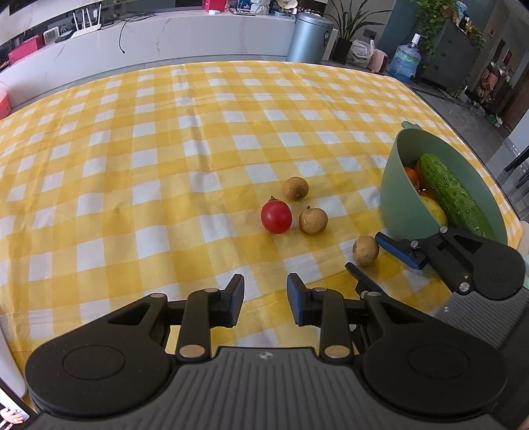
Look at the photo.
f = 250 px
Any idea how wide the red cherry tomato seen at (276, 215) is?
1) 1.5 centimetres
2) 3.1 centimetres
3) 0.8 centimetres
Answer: 2
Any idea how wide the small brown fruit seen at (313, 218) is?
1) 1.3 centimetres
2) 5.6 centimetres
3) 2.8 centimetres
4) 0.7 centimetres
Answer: 3
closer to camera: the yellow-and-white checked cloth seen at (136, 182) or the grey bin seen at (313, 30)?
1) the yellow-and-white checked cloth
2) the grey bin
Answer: 1
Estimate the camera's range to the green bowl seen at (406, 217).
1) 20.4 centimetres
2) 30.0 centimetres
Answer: 1
